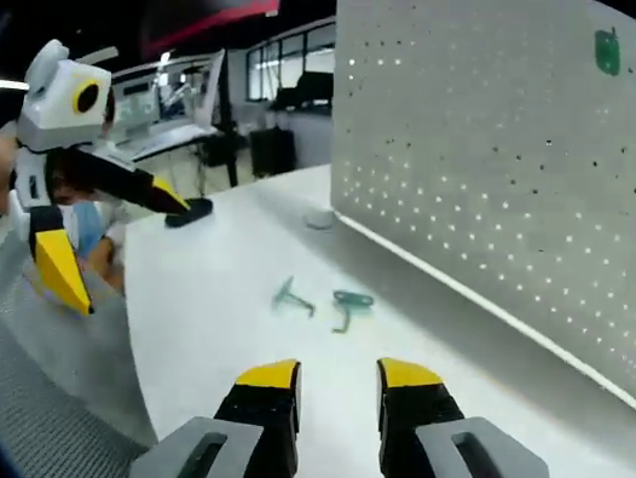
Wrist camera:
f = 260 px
1. Which has the lower depth value, the white pegboard at pixel (515, 172) or the paler grey-green hook at pixel (289, 297)? Reply in plain English.
The white pegboard.
2. Which has the lower depth value, the green hook at pixel (350, 303) or the spot at (497, 64)? Reply in plain English.
The spot at (497, 64).
3. Which has the lower depth value, the spot at (237, 350) or the spot at (163, 107)? Reply in plain English.
The spot at (237, 350).
4. Which has the lower depth value, the spot at (276, 39) or the spot at (405, 144)? Reply in plain English.
The spot at (405, 144).
5. Which has the lower depth value, the spot at (428, 414) or the spot at (307, 395)? Reply in plain English.
The spot at (428, 414).
